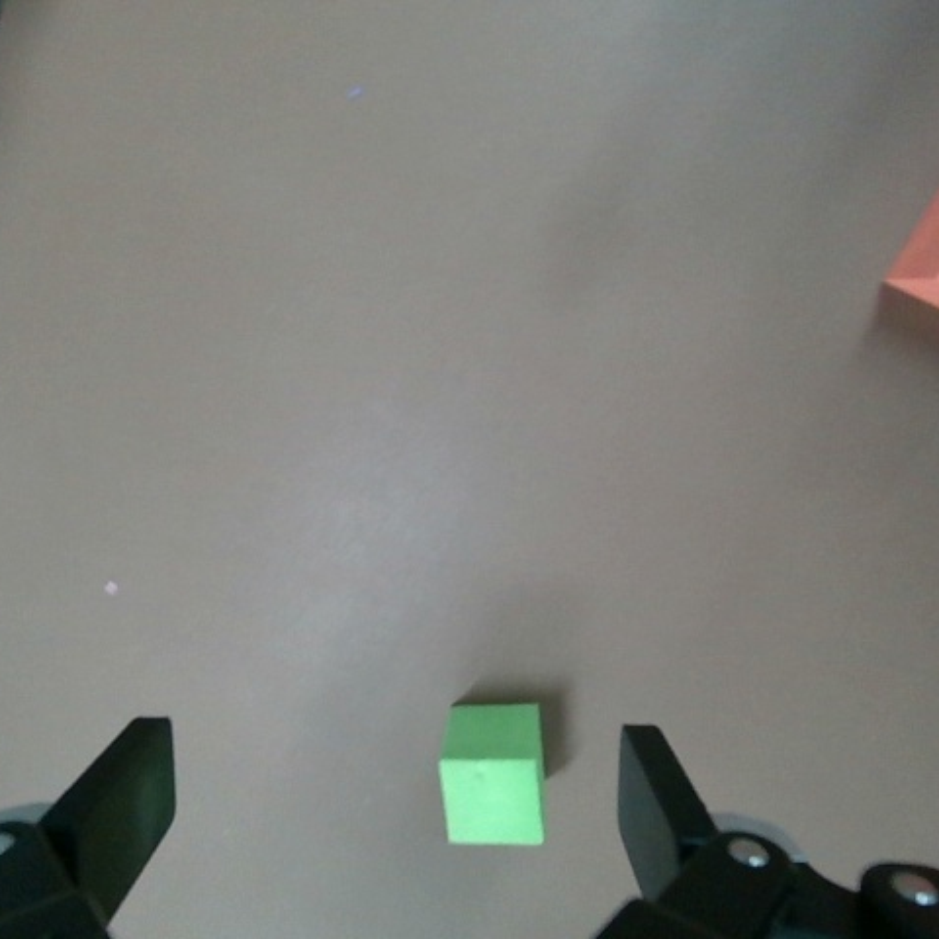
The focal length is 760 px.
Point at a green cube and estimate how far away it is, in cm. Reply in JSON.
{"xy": [491, 777], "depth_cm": 45.3}
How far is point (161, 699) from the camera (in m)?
0.55
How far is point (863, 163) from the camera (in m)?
0.39
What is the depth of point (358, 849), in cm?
55.6
